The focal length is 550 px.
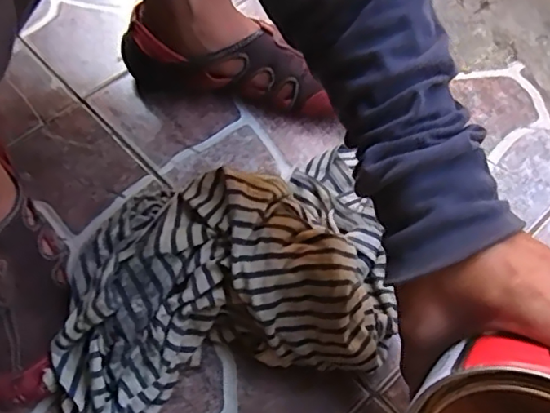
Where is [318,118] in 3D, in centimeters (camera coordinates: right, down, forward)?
(4.3, -8.5, 53.9)

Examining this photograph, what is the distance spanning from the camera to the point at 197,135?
542 millimetres

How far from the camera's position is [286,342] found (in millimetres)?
384

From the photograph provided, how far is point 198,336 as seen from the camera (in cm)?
41.1

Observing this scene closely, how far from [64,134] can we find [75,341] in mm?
238

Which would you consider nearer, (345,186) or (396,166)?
(396,166)

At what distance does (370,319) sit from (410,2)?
229 millimetres

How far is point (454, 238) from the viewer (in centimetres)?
26.2

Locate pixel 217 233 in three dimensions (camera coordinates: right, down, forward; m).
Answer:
(-0.041, 0.019, 0.394)

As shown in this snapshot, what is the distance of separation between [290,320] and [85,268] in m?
0.160

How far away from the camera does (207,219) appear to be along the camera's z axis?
0.397m

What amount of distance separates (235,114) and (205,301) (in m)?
0.229

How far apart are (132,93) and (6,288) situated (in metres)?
0.244

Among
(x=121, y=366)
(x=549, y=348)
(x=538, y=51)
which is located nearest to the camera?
(x=549, y=348)

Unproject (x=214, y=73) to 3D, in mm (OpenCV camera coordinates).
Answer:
(-56, -123, 521)

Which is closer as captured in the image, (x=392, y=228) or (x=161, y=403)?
(x=392, y=228)

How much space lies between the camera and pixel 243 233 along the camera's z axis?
1.222ft

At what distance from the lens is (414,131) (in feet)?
0.882

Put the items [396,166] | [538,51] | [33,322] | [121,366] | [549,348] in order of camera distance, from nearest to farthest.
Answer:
[549,348] < [396,166] < [121,366] < [33,322] < [538,51]

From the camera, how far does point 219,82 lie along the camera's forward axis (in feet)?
1.728

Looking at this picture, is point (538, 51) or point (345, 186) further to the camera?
point (538, 51)

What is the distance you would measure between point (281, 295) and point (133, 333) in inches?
4.06

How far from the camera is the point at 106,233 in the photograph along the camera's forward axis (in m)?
0.433
